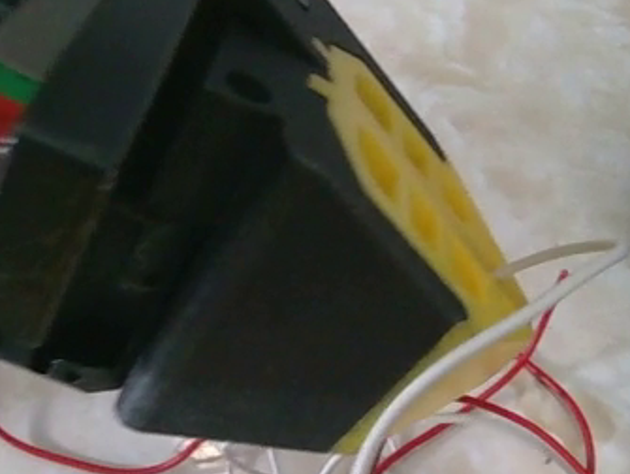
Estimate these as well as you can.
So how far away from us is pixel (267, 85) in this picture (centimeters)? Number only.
9.5
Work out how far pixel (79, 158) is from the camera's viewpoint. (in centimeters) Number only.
6.4
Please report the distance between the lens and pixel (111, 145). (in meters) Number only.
0.067
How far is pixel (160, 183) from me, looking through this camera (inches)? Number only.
3.7
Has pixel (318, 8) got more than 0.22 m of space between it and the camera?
no
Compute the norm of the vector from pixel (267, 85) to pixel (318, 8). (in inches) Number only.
1.3
